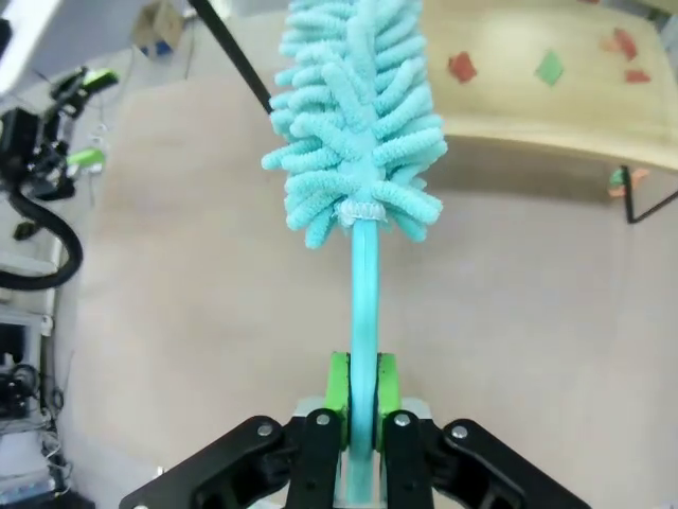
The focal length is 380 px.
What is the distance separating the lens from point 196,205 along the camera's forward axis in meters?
0.509

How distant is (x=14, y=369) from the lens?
1347 mm

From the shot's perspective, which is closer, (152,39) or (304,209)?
(304,209)

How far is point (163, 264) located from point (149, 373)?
157 millimetres

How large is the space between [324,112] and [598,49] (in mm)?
342

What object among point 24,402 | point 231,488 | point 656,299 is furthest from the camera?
point 24,402

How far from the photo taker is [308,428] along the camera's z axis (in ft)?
0.328

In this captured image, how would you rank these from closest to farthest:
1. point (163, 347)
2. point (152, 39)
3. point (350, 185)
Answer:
1. point (350, 185)
2. point (163, 347)
3. point (152, 39)

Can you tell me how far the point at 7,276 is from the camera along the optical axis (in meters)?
0.341

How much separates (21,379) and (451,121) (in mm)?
2095

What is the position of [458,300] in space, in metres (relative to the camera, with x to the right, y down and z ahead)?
(0.137, 0.042, 0.420)

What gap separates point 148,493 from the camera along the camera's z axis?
0.073m

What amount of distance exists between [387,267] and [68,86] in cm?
42.5

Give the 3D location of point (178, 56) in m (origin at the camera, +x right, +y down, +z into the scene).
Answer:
(-0.867, -1.127, 1.755)

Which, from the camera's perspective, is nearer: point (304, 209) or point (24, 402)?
point (304, 209)

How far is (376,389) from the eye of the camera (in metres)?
0.124

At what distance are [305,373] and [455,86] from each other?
0.347 m

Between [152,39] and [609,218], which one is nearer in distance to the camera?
[609,218]

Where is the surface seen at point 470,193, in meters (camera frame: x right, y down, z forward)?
(0.160, -0.084, 0.437)

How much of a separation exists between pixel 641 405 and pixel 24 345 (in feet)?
7.384

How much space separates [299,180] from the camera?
121 mm

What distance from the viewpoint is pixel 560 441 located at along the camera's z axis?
1.198 ft

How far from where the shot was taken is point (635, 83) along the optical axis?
0.260 metres
